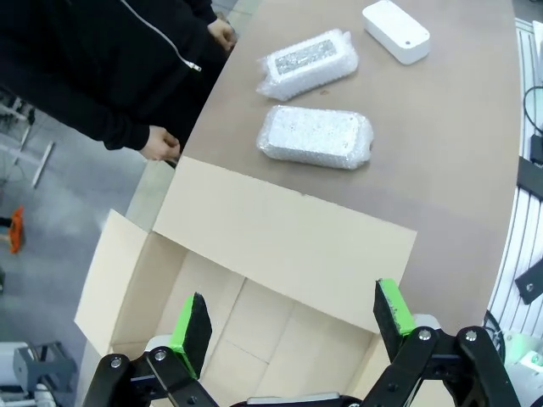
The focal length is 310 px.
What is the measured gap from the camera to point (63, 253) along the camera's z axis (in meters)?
2.012

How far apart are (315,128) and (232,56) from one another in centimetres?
30.8

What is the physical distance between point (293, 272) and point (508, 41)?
602 millimetres

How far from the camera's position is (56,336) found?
1.852m

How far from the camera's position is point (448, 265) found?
0.382 meters

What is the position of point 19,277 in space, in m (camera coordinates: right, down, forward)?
(-2.450, 0.685, 2.217)

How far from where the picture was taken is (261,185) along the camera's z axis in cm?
38.6

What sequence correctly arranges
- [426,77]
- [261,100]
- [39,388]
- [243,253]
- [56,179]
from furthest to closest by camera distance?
[56,179]
[39,388]
[261,100]
[426,77]
[243,253]

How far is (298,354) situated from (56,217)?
100.09 inches

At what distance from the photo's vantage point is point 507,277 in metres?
0.455

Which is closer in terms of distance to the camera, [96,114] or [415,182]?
[415,182]

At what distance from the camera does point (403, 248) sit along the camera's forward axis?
31.0cm

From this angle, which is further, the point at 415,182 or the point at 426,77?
the point at 426,77

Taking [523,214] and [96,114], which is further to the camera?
[96,114]

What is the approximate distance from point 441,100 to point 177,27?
0.569 m

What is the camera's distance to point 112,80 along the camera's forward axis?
0.556 metres

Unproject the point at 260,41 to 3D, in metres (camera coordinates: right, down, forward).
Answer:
(-0.022, -0.356, 0.595)

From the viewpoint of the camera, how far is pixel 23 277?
7.188 ft

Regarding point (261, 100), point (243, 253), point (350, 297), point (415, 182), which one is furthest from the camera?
point (261, 100)

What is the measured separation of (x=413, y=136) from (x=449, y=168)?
0.077m

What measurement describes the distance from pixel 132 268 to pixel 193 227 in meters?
0.127

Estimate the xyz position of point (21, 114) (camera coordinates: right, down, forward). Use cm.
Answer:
(-332.5, -124.7, 297.7)

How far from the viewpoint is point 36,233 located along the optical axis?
2230mm
